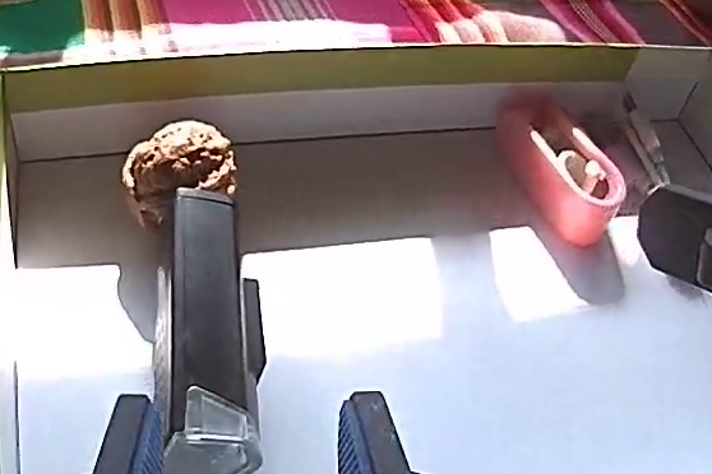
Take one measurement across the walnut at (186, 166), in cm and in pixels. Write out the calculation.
Actual span: about 3.0 cm
Edges: (127, 196), (231, 145)
Span in the image = sqrt((231 - 127)^2 + (196 - 145)^2) = 116 px
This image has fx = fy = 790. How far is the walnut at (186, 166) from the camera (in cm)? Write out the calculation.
Distance = focal length * actual span / span in the image = 790 * 3.0 / 116 = 20.4 cm
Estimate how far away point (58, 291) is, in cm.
19.8
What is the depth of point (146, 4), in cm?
29.0
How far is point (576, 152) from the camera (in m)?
0.230
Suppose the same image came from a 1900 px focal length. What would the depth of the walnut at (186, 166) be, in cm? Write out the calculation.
Distance = focal length * actual span / span in the image = 1900 * 3.0 / 116 = 49.1 cm
